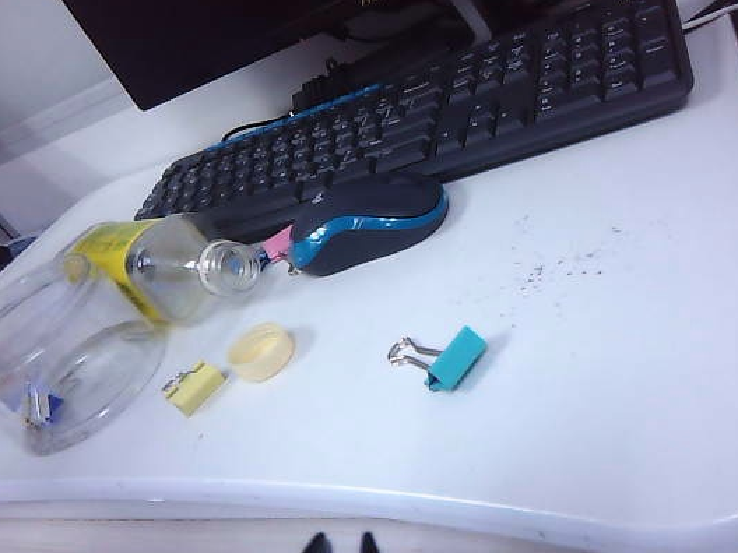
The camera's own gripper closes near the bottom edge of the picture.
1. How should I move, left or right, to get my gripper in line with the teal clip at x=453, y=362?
I'm going with right.
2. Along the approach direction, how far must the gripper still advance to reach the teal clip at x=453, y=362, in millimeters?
134 millimeters forward.
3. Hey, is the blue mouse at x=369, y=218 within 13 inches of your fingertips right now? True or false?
true
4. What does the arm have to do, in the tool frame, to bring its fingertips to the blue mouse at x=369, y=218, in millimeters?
Go 17 millimeters to the left, 63 millimeters down and 251 millimeters forward.
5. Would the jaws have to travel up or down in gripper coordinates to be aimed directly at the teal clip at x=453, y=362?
To aim directly at the teal clip at x=453, y=362, the end effector must shift, in its own frame, down.
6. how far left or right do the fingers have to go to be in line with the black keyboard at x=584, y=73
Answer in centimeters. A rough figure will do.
Just about 10 centimeters to the right.
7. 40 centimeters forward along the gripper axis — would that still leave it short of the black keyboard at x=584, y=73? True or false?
false
